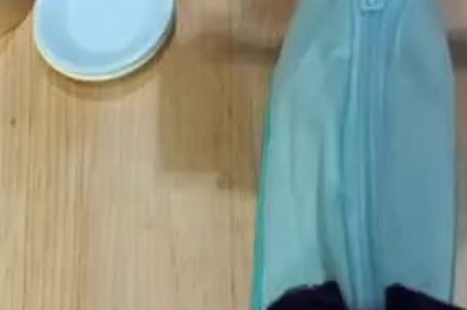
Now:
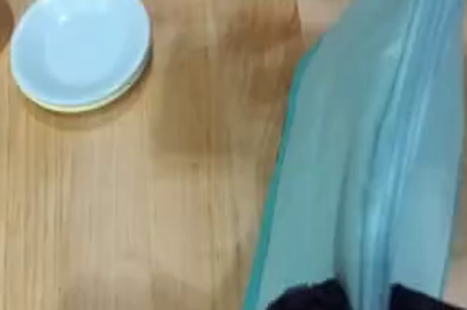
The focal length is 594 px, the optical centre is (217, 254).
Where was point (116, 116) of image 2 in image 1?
[138, 86]
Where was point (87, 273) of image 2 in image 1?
[107, 242]
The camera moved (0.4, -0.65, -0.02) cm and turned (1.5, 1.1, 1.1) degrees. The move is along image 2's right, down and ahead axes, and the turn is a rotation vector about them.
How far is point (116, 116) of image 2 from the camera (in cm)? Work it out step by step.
Same point in image 1: (138, 86)
Lens distortion: small
With the camera's turn undone = (138, 86) rotated by (-1.5, -1.1, -1.1) degrees = (124, 104)
Parallax in y = 104 - 116 = -12 px
Pixels from centre = 104 - 254 = -150 px
Depth = (focal length * move down - pixels from centre * move ahead) / parallax = (594 * (-0.65) - (-150) * (-0.02)) / (-12) = (-386.1 - 3) / (-12) = -389.1 / (-12) = 32.4 cm
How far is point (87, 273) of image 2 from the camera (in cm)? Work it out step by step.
Same point in image 1: (107, 242)
Lens distortion: small
With the camera's turn undone = (107, 242) rotated by (-1.5, -1.1, -1.1) degrees = (95, 260)
Parallax in y = 260 - 273 = -13 px
Pixels from centre = 260 - 254 = 6 px
Depth = (focal length * move down - pixels from centre * move ahead) / parallax = (594 * (-0.65) - 6 * (-0.02)) / (-13) = (-386.1 - (-0.12)) / (-13) = -385.98 / (-13) = 29.7 cm
